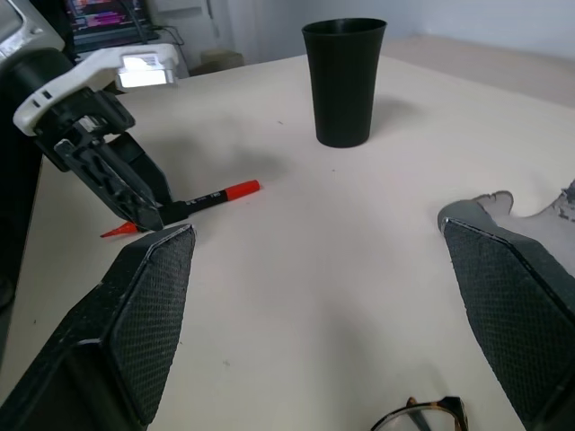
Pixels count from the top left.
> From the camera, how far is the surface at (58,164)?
about 24.8 centimeters
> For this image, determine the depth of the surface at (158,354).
about 7.2 centimeters
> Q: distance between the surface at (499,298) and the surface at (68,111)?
about 25.8 centimeters
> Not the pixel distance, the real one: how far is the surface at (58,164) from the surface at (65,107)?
about 4.3 centimeters
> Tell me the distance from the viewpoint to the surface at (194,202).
about 30.0 centimeters
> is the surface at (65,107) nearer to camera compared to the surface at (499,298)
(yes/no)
no
